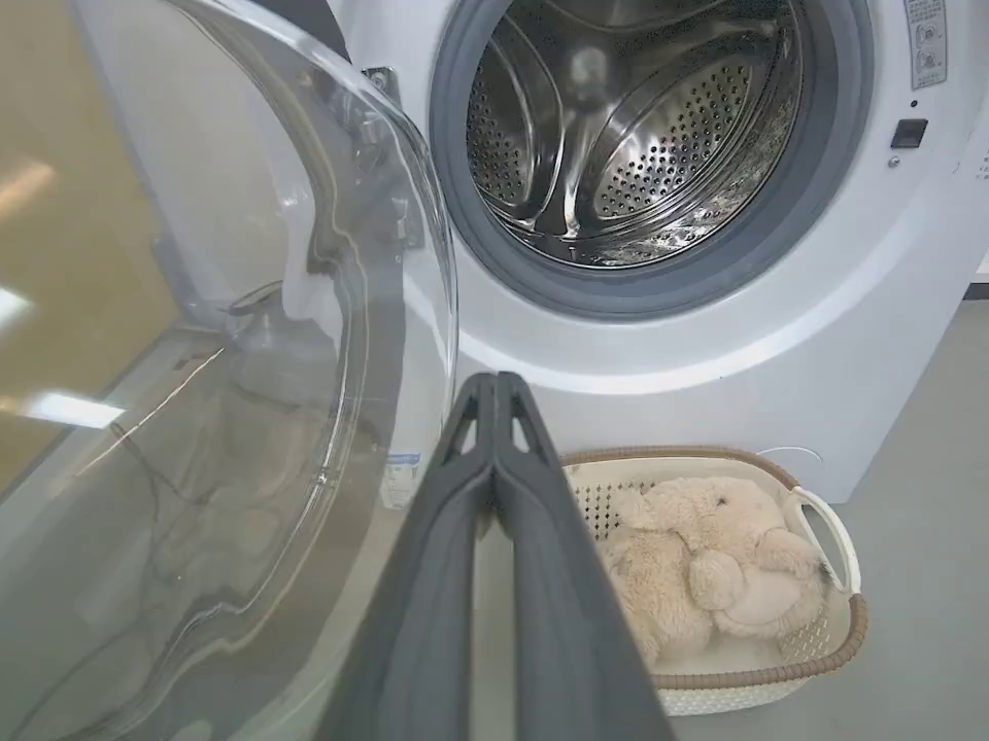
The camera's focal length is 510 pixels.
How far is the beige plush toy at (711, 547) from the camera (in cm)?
48.4
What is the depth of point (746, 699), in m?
0.447
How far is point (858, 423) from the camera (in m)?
0.555
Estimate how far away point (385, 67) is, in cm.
37.5
